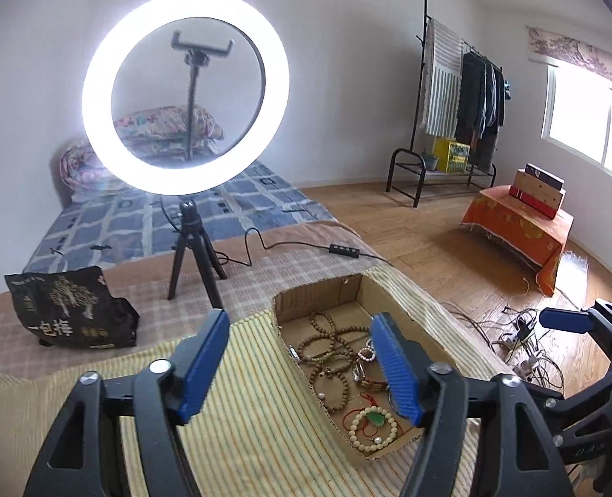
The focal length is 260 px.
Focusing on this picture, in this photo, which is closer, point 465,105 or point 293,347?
point 293,347

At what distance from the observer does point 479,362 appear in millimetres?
334

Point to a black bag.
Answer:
[70, 315]

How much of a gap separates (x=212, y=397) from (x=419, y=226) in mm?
1516

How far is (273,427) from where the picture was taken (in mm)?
256

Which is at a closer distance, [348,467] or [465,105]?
[348,467]

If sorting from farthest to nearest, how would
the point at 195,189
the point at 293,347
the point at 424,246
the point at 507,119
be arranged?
the point at 507,119, the point at 424,246, the point at 293,347, the point at 195,189

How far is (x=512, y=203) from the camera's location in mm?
1251

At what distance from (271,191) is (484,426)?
0.966 m

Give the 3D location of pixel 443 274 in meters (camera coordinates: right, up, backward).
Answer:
(0.647, -0.122, -1.109)

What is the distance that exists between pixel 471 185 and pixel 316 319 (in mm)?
3033

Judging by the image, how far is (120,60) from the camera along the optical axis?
0.159 meters

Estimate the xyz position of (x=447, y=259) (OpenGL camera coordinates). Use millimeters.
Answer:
(736, -56, -1220)

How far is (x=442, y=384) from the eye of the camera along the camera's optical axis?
64 millimetres

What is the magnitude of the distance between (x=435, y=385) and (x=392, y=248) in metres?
1.271

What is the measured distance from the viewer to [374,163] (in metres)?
2.079

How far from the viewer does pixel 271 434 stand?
24.8cm

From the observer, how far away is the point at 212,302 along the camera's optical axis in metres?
0.381
